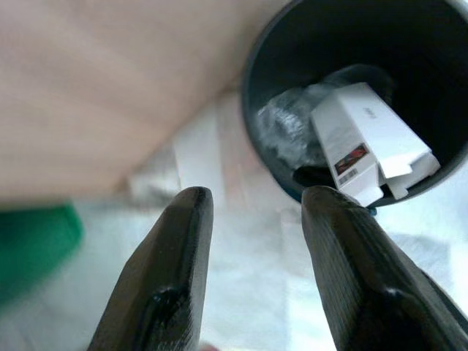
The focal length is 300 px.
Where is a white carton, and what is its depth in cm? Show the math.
Position in the image: (365, 139)
Endpoints: (333, 181), (399, 117)
Size in pixels = √((399 - 333)² + (181 - 117)²) = 92 px
Actual size ≈ 12.3 cm
Depth = focal length × actual size / size in pixels = 300 × 12.3 / 92 = 40.1 cm
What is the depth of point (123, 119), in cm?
49.7
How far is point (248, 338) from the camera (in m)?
0.655
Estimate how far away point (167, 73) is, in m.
0.475
